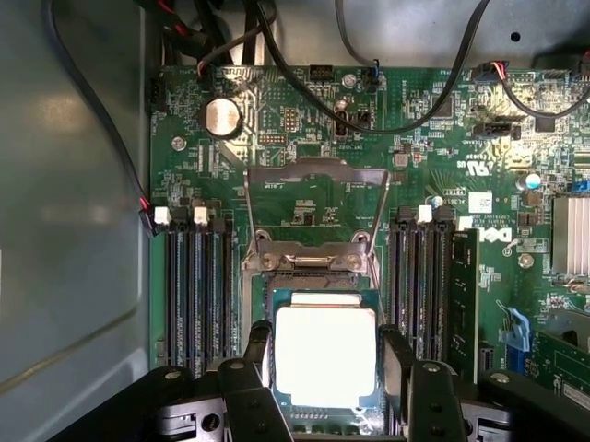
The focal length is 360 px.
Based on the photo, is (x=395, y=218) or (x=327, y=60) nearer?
(x=395, y=218)

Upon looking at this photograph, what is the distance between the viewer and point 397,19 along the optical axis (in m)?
0.215

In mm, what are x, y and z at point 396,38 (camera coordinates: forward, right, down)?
(215, 61, -112)

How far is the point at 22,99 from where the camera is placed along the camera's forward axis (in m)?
0.112

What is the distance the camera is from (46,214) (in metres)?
0.123

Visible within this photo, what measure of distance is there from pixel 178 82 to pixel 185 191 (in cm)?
6.1

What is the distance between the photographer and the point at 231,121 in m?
0.197

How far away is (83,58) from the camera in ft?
0.467

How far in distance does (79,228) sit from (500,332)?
21.9 centimetres

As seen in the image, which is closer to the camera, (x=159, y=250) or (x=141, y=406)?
(x=141, y=406)

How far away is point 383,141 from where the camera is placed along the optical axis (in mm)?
202

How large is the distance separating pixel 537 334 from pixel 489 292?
0.030 meters

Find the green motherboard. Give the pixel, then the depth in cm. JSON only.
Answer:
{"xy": [305, 110], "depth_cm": 20.2}

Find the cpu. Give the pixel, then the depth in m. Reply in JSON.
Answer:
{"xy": [324, 359], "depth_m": 0.141}

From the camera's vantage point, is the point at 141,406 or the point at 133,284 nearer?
the point at 141,406

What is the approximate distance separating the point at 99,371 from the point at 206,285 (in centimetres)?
6.4

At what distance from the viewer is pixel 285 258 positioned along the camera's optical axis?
197 mm

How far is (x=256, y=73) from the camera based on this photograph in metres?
0.202

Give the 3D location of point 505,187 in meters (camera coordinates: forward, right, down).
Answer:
(0.202, 0.118, -0.021)
